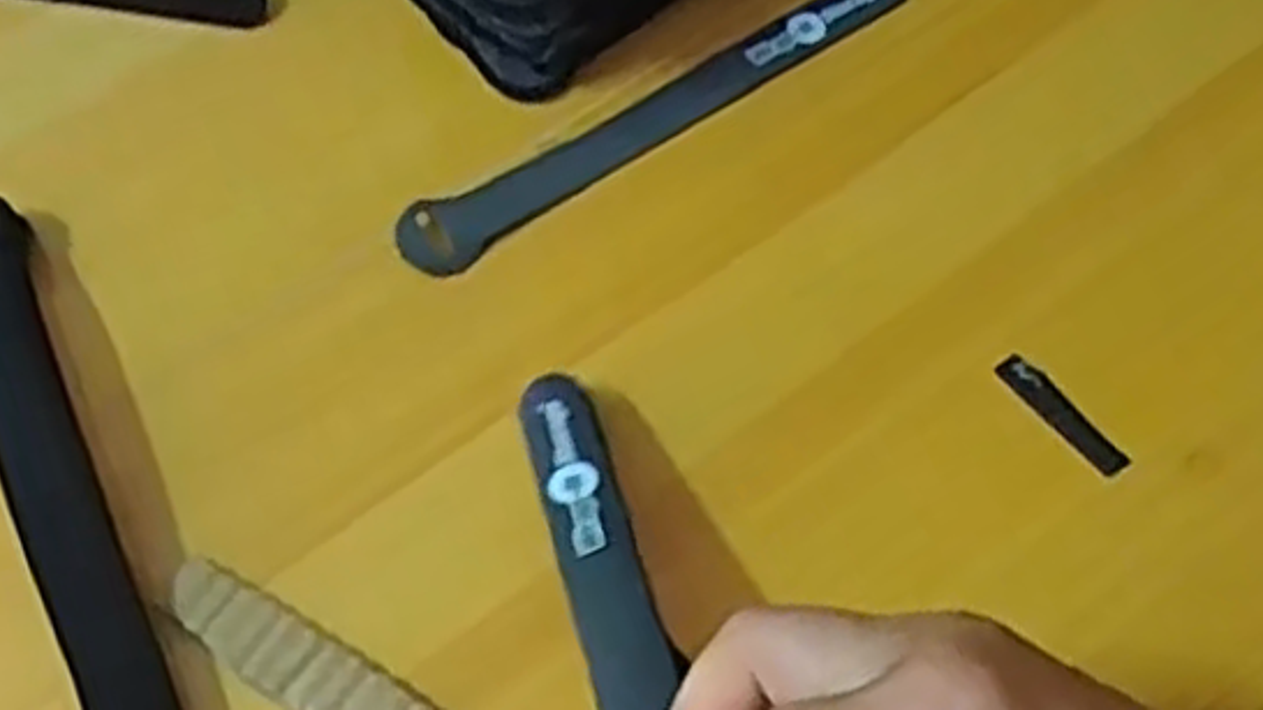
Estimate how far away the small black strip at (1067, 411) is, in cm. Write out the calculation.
Endpoints: (1004, 358), (1121, 471)
True span ≈ 4.6 cm
Apparent span = √((1121 - 1004)² + (471 - 358)²) = 163 px
Focal length ≈ 1440 px
Depth = focal length × true span / apparent span = 1440 × 4.6 / 163 = 40.6 cm
